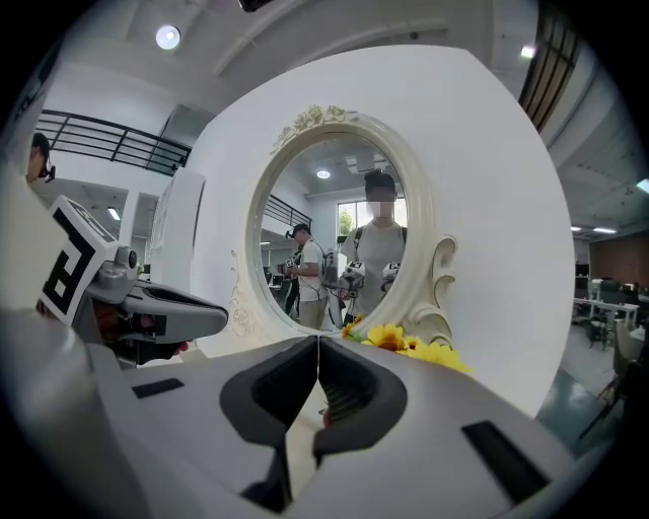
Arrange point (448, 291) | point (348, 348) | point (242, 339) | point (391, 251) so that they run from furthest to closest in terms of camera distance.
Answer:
point (242, 339) > point (391, 251) > point (448, 291) > point (348, 348)

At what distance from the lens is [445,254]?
222 mm

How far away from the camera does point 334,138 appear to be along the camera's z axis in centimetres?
37.1

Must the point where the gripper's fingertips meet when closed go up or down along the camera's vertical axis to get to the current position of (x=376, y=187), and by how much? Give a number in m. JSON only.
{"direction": "up", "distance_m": 0.223}

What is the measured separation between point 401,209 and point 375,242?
87mm

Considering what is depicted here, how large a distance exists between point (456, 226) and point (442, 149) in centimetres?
17.4

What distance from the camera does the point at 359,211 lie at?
0.34m

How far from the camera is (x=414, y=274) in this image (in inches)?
9.52

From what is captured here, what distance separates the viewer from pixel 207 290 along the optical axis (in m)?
0.83

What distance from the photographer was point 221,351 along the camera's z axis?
38.4cm

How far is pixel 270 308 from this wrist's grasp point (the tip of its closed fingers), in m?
0.37

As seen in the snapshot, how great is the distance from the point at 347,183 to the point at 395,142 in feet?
0.49

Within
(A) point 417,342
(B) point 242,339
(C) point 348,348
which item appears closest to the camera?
(C) point 348,348

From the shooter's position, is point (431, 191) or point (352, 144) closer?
point (431, 191)

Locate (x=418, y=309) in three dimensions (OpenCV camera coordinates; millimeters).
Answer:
(170, 83, 237)

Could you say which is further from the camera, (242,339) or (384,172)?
(242,339)

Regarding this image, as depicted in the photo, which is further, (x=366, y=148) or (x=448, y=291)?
(x=366, y=148)

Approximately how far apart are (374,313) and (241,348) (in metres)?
0.43

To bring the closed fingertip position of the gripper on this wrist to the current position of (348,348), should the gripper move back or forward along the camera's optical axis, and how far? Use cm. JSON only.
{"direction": "back", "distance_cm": 1.9}

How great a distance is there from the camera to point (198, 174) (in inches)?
39.91

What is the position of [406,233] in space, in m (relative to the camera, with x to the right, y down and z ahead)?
(0.162, -0.055, 0.269)

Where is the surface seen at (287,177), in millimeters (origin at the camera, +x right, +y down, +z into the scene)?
(-112, -277, 458)

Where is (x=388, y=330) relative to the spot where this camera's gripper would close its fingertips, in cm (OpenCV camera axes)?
(12.3, 6.6, 13.4)

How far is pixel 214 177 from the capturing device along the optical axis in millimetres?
935

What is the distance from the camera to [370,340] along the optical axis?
0.24 meters

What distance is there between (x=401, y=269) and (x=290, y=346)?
0.785 feet

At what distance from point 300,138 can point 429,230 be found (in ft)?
1.46
